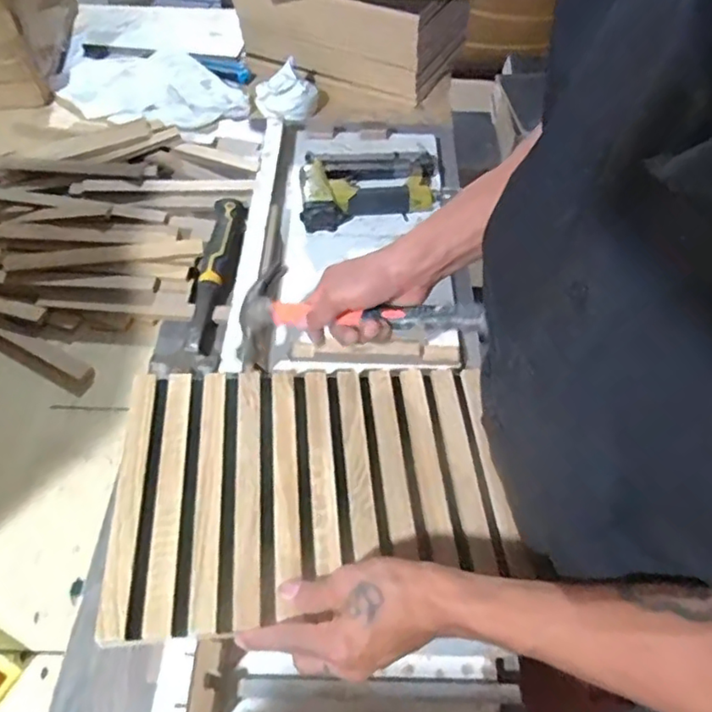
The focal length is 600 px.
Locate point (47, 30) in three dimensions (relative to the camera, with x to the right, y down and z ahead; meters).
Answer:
(-0.562, -0.593, 1.098)

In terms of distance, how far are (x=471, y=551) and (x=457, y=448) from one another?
0.10 meters

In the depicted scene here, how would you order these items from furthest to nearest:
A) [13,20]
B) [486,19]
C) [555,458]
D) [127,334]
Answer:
[486,19] > [13,20] > [127,334] > [555,458]

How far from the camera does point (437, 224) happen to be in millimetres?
511

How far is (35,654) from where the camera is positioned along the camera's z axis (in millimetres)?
491

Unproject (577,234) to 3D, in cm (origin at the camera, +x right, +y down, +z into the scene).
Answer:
(10.6, -5.8, 28.9)

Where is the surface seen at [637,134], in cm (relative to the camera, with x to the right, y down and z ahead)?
(11.4, -9.0, 24.4)

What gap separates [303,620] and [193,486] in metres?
0.14

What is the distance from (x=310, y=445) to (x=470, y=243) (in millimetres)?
225

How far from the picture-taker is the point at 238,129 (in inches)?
36.50

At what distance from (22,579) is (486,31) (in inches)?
95.16

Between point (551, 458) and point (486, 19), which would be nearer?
point (551, 458)

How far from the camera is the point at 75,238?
28.75 inches

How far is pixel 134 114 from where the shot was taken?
0.95m

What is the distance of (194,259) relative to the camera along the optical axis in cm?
73.0

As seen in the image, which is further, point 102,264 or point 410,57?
point 410,57

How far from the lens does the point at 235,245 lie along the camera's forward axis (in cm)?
73.7

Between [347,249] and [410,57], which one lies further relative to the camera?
[410,57]

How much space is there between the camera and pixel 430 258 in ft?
1.69

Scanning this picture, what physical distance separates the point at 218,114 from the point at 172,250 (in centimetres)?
32.9

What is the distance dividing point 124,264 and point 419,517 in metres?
0.46

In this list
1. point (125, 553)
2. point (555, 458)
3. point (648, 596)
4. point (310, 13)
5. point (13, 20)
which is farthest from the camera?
point (310, 13)

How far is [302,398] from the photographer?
0.57m
